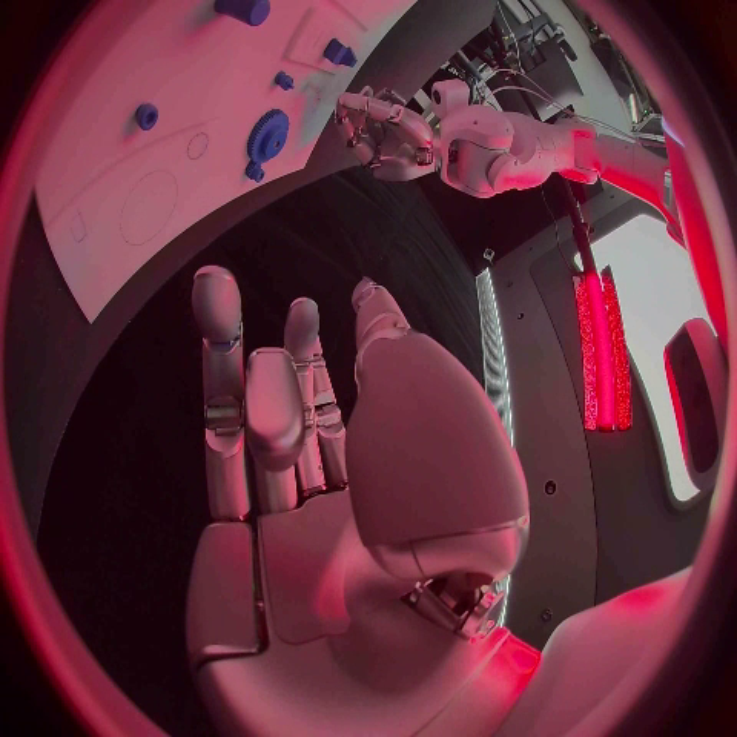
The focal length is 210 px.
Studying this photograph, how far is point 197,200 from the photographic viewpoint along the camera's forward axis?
15.7cm

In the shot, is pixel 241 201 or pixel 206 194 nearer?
pixel 206 194

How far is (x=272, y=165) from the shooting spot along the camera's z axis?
0.776 ft

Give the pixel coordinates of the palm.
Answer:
[294, 508]

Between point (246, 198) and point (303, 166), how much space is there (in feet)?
0.401

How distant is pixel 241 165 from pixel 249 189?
0.055 m

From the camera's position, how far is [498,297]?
7.427 feet

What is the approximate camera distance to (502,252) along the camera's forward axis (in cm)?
247.6

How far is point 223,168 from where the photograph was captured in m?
0.159

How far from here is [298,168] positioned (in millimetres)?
309

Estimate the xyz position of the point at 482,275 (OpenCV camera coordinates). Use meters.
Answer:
(1.776, -1.084, 2.637)

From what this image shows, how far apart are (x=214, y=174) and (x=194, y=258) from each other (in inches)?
4.30

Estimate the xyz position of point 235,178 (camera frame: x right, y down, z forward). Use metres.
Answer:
(-0.162, -0.193, 0.192)

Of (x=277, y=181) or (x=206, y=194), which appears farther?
(x=277, y=181)

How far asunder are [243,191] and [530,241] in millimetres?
3472

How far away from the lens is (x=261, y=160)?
190 mm

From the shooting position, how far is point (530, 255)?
207.9cm
